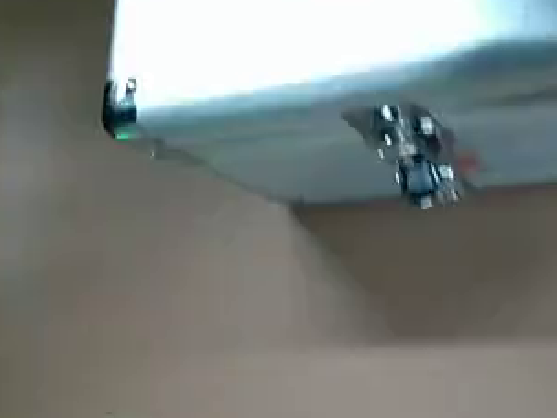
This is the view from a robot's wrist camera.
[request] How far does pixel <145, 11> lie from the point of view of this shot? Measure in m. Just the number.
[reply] 0.310
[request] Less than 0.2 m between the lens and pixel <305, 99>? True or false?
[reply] false
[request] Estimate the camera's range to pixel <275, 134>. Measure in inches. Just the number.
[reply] 11.9
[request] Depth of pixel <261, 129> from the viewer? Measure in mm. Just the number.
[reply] 294
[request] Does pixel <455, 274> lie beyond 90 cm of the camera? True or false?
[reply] false
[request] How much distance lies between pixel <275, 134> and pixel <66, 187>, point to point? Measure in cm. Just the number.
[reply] 28.2
